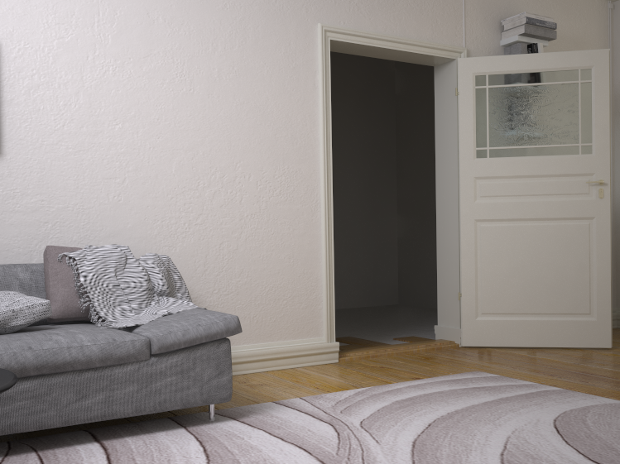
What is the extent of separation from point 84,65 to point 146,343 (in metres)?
1.83

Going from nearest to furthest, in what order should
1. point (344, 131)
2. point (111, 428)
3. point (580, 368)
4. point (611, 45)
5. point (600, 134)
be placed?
point (111, 428) < point (580, 368) < point (600, 134) < point (611, 45) < point (344, 131)

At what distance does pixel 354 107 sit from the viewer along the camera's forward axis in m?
9.05

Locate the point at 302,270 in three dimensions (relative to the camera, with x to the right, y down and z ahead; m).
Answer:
(-0.05, 0.25, 4.85)

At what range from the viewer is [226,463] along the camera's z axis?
8.96ft

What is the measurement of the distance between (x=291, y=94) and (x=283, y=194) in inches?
25.8

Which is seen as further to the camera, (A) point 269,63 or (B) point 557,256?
(B) point 557,256

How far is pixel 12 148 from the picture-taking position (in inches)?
159

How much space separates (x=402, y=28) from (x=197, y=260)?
7.37 ft

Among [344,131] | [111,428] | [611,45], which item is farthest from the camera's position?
[344,131]

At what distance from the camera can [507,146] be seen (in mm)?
5342

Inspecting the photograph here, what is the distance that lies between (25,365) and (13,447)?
399 mm

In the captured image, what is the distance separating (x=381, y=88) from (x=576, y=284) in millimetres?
4715

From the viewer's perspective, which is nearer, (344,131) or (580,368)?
(580,368)

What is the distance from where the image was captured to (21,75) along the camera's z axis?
4.06m

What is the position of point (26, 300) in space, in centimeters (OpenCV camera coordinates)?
(-124, 30, 333)

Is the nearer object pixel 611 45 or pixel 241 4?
pixel 241 4

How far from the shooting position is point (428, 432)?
3.05m

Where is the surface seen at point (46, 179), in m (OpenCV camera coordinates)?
(-1.42, -0.28, 4.11)

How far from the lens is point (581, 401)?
138 inches

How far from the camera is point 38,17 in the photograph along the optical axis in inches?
162

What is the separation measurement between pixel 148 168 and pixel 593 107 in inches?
123

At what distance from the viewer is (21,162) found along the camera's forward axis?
4056mm
